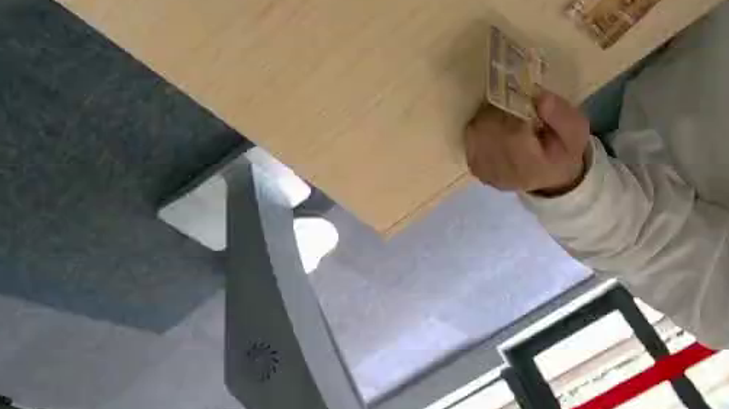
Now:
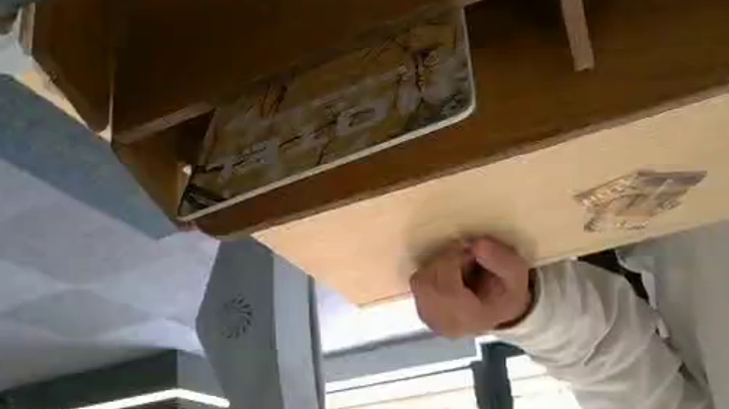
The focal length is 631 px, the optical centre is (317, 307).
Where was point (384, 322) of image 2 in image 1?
[405, 361]
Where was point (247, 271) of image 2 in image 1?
[261, 315]
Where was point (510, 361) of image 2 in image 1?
[538, 360]
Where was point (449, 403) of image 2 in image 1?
out of view
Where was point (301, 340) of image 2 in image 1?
[333, 367]
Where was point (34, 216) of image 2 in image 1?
[39, 345]
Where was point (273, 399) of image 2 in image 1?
out of view
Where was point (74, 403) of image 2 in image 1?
out of view
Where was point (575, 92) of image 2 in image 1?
out of view
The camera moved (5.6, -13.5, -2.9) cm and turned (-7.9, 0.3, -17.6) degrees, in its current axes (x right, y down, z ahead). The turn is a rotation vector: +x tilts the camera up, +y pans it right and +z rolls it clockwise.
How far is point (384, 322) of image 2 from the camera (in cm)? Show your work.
Same point in image 1: (405, 361)
Lens distortion: small
Corrected for the turn = (405, 361) rotated by (7.9, -0.3, 17.6) degrees = (394, 299)
Parallax in y = 299 − 322 = -23 px
Pixels from centre = 299 − 307 = -8 px
Depth = (focal length × move down − pixels from centre × move ahead) ÷ parallax = (631 × (-13.5) − (-8) × (-2.9)) ÷ (-23) = (-8518.5 − 23.2) ÷ (-23) = -8541.7 ÷ (-23) = 371.4 cm
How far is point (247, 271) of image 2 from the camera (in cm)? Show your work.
Same point in image 1: (261, 315)
Lens distortion: small
Corrected for the turn = (261, 315) rotated by (7.9, -0.3, 17.6) degrees = (271, 211)
Parallax in y = 211 − 271 = -60 px
Pixels from centre = 211 − 307 = -96 px
Depth = (focal length × move down − pixels from centre × move ahead) ÷ parallax = (631 × (-13.5) − (-96) × (-2.9)) ÷ (-60) = (-8518.5 − 278.4) ÷ (-60) = -8796.9 ÷ (-60) = 146.6 cm
